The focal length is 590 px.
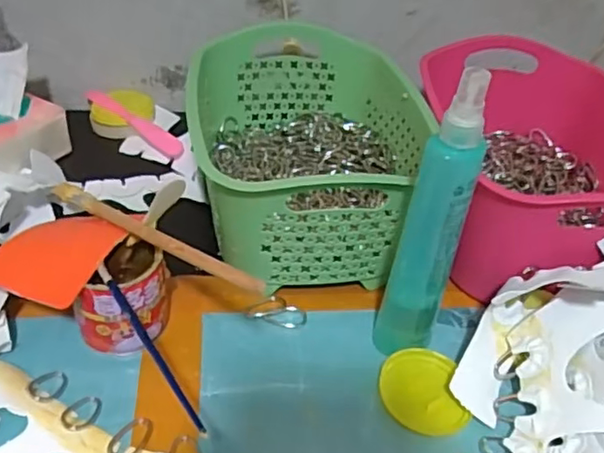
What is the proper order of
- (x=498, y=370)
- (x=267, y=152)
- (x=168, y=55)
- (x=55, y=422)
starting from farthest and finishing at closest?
(x=168, y=55), (x=267, y=152), (x=498, y=370), (x=55, y=422)

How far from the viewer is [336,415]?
39.8 centimetres

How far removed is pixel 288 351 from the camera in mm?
442

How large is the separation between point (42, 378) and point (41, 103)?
30.4 cm

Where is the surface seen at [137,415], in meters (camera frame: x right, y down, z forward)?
(-0.108, 0.124, 0.390)

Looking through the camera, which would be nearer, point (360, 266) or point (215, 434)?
point (215, 434)

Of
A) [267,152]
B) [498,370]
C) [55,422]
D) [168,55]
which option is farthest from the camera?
[168,55]

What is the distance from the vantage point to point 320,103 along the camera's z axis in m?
0.634

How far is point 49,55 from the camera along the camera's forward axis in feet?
2.130

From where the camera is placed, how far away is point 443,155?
13.57 inches

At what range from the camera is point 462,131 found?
1.113 feet

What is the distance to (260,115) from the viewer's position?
2.066 feet

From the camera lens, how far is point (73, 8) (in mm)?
626

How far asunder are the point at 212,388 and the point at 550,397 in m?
0.227

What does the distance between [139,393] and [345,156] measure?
284mm

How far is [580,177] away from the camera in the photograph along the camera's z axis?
58.8 centimetres

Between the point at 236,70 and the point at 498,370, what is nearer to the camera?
the point at 498,370

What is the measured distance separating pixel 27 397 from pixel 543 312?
0.353 metres

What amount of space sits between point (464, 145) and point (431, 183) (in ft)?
0.096

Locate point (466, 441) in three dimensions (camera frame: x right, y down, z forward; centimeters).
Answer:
(10.9, 14.2, 39.1)

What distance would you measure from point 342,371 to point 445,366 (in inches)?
2.92

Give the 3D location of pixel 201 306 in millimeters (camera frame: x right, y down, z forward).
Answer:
(-79, 63, 467)

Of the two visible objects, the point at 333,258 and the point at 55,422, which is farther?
the point at 333,258
